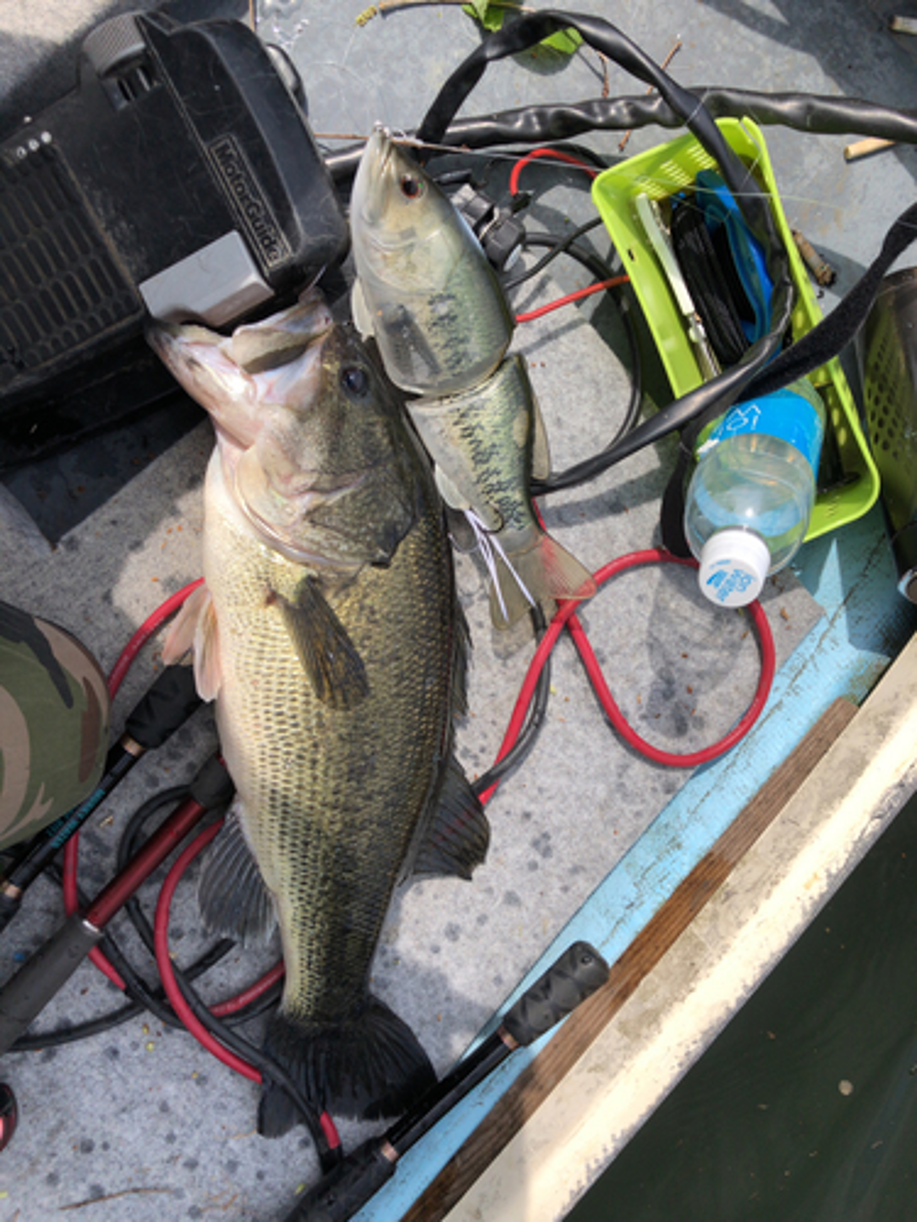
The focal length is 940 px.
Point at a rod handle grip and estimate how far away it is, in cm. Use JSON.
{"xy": [556, 993], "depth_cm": 51.4}
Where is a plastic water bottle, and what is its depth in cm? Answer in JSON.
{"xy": [754, 492], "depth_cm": 53.5}
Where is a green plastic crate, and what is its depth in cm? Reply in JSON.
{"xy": [671, 326], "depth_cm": 56.1}
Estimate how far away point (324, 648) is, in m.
0.423
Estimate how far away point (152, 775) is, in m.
0.514
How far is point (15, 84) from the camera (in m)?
0.489
